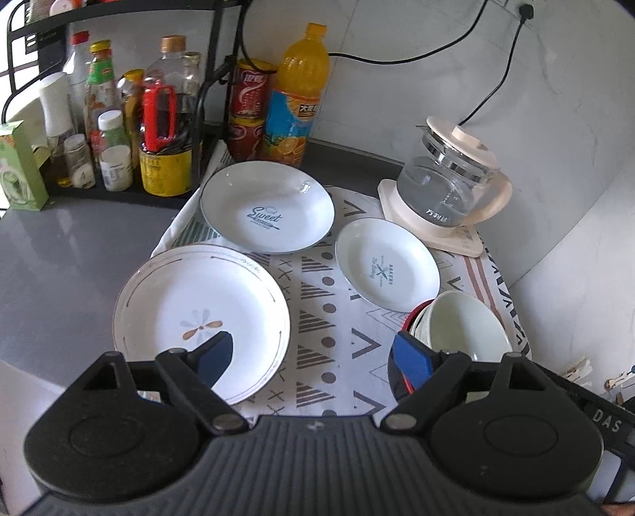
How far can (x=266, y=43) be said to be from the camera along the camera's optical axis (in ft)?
1.266

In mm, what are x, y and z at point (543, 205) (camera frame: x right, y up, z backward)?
(680, 180, -677)

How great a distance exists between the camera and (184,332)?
306 mm

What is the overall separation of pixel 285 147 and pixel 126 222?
0.930 feet

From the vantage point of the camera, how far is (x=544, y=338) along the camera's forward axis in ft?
2.683

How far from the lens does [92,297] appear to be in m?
0.298

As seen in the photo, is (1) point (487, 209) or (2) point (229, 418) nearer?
(2) point (229, 418)

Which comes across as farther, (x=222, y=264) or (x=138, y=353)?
(x=222, y=264)

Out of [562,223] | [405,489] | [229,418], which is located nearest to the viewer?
[405,489]

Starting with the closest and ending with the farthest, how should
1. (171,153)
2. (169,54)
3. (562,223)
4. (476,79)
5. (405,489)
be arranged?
1. (405,489)
2. (169,54)
3. (171,153)
4. (476,79)
5. (562,223)

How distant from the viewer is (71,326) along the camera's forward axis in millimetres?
267

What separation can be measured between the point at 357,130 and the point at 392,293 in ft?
1.075

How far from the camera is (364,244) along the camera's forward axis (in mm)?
455

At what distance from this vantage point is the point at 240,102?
421mm

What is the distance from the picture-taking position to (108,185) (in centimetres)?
37.7

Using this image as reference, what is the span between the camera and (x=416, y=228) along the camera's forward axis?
489 mm

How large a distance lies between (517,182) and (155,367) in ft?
2.721

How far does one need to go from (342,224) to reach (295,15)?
1.205ft

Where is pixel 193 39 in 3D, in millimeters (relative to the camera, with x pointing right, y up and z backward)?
(-202, 379, -355)

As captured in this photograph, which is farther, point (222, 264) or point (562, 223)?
point (562, 223)

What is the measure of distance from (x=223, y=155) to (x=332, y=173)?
0.213 m

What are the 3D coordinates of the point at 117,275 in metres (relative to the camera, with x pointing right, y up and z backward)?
(-0.259, -0.012, -0.327)

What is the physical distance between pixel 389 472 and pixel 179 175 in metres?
0.420
